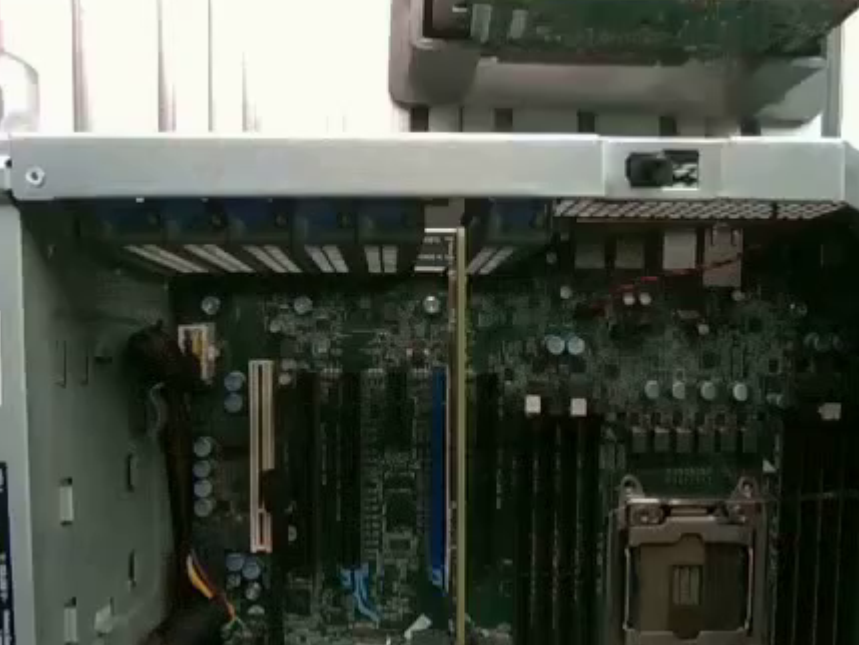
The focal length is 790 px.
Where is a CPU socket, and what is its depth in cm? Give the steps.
Position in the image: (685, 555)
Edge pixels: (607, 582), (763, 585)
Size in pixels = √((763 − 607)² + (585 − 582)²) = 156 px
Real size ≈ 7.6 cm
Depth = focal length × real size ÷ size in pixels = 790 × 7.6 ÷ 156 = 38.5 cm
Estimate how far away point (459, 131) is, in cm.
37.4
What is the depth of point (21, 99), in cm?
36.4
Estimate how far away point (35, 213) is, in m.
0.22
